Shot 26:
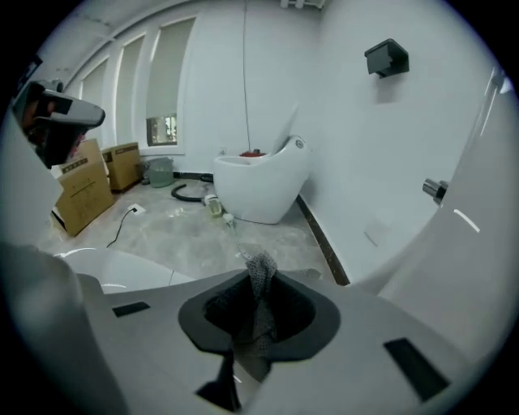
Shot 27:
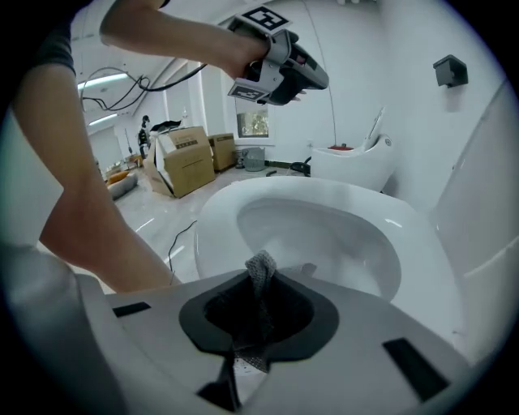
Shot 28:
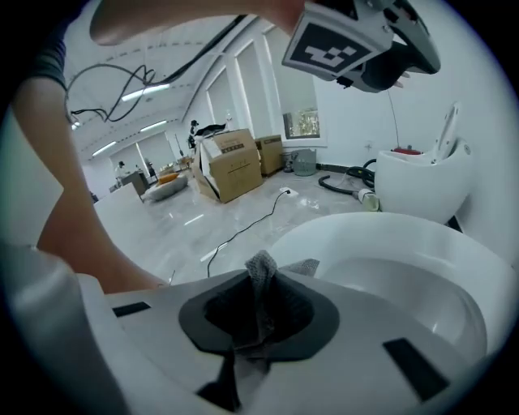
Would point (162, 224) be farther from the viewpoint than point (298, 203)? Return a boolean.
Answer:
True
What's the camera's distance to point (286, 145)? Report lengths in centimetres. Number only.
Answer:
201
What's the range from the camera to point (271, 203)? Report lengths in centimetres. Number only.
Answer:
113
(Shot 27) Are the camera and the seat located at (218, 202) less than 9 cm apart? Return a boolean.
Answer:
False
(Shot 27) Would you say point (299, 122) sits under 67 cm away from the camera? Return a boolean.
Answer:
False
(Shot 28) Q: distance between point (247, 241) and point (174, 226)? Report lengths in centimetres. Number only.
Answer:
90
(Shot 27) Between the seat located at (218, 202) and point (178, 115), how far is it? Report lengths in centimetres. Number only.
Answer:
416
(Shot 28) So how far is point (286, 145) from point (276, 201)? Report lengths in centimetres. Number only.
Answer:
137
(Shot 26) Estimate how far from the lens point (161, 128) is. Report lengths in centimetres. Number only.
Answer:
142
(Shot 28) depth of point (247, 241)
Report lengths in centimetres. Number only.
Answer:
78
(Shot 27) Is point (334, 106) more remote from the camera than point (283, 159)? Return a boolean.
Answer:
False
